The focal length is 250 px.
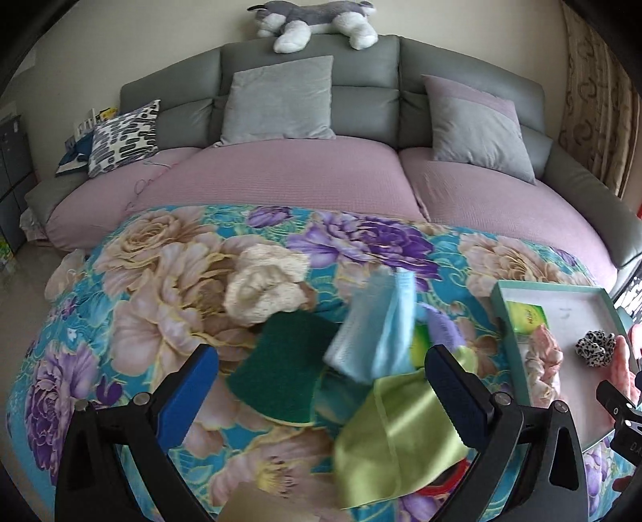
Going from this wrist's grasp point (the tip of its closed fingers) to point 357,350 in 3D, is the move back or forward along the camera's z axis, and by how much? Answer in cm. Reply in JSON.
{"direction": "forward", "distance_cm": 4.3}

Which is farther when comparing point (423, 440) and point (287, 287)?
point (287, 287)

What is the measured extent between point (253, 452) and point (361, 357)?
120 mm

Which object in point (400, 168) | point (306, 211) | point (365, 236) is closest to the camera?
point (365, 236)

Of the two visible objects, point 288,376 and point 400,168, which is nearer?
point 288,376

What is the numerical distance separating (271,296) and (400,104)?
931 millimetres

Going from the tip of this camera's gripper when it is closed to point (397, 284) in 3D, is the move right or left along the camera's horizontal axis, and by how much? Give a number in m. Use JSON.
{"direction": "right", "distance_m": 0.055}

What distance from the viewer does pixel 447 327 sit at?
193 mm

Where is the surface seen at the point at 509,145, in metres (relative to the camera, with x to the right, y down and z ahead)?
(0.624, -0.430, 0.546)

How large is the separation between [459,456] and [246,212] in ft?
1.421

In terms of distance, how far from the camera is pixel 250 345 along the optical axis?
0.225 metres

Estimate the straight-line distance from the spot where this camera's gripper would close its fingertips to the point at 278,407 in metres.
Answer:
0.074

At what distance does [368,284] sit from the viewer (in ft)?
0.634

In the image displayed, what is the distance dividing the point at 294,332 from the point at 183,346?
125 millimetres

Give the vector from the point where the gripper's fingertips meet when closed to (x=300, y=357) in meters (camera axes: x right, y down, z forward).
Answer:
(-0.015, 0.029, 0.057)

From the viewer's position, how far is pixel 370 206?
430 mm

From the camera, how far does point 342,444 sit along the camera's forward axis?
15.1 cm

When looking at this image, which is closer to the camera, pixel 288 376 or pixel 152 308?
pixel 288 376

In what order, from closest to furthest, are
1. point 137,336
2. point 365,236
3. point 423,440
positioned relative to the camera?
point 423,440, point 137,336, point 365,236

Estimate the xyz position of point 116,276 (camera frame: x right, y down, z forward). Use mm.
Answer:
(-305, -1, 278)

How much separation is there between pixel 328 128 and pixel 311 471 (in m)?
0.839

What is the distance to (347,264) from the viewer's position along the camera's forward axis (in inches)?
12.01

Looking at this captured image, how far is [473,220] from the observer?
0.416 meters

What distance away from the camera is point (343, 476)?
135 millimetres

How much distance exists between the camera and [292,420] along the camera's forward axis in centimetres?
15.5

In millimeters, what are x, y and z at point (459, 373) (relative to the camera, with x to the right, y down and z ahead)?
(53, 37, 79)

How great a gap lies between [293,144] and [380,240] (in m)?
0.470
